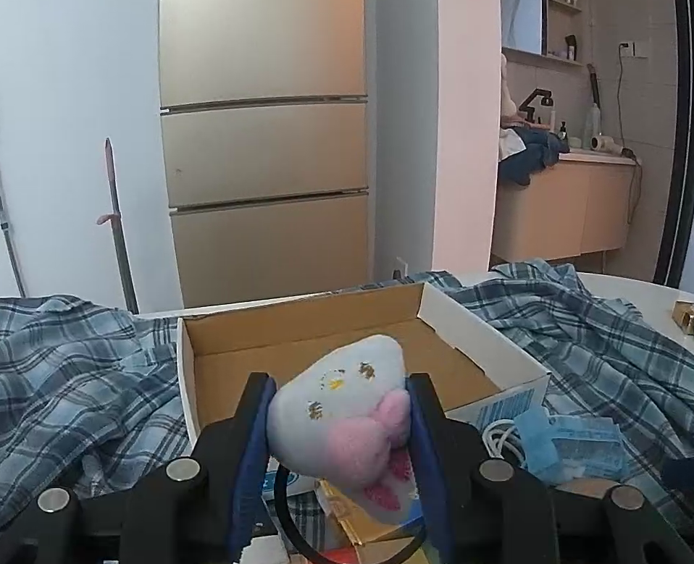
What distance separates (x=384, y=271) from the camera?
1810 mm

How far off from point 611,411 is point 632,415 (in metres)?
0.02

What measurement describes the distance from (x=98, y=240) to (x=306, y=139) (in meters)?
0.92

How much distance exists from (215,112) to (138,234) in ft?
2.38

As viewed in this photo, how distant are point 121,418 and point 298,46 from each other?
983 millimetres

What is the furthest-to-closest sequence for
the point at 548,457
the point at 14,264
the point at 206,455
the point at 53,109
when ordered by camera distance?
the point at 14,264 > the point at 53,109 > the point at 548,457 > the point at 206,455

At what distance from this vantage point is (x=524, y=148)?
1.38 m

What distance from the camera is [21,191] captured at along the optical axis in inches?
50.69

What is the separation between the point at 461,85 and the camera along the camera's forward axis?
124.8 cm

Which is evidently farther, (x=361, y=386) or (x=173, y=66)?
(x=173, y=66)

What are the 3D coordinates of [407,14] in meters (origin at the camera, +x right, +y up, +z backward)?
(0.208, 0.901, -1.297)

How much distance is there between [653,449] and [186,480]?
1.061 feet

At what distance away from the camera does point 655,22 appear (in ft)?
4.72

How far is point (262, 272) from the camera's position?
117.6cm

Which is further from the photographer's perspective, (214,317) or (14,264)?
(14,264)

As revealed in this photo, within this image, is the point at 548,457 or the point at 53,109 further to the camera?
the point at 53,109

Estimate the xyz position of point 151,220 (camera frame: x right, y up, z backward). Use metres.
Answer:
(-0.714, 0.223, -1.510)

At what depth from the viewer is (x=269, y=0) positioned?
36.23 inches

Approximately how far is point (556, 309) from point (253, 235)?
86.3 cm

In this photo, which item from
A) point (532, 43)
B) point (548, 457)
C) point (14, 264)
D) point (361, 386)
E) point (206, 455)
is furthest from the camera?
point (532, 43)

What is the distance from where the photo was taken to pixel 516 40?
1782 millimetres

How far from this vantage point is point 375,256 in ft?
6.10

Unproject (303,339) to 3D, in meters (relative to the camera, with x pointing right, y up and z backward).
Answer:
(-0.040, -0.054, -0.414)
